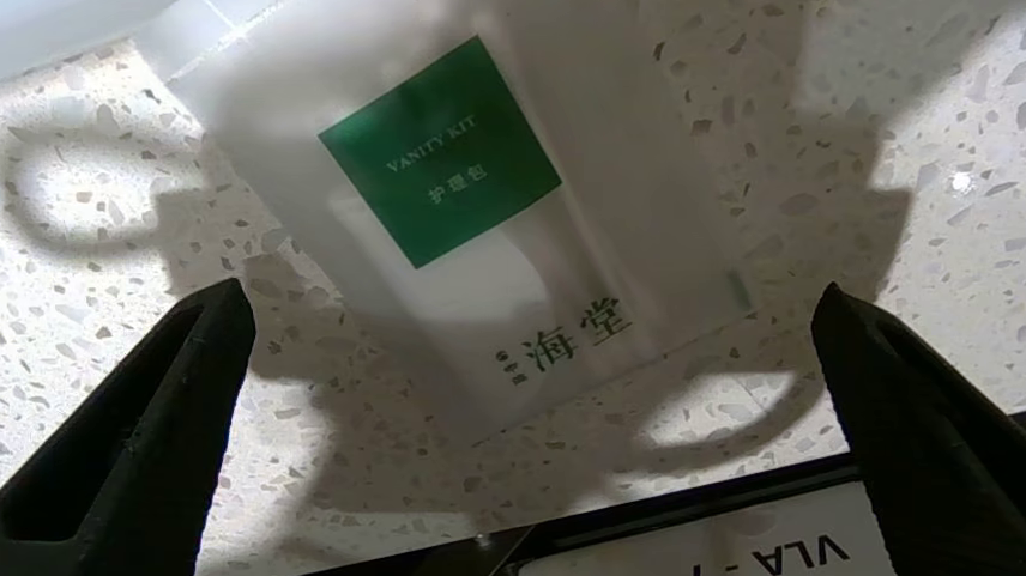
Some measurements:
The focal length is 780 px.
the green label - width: 30 millimeters
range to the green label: 128 millimeters
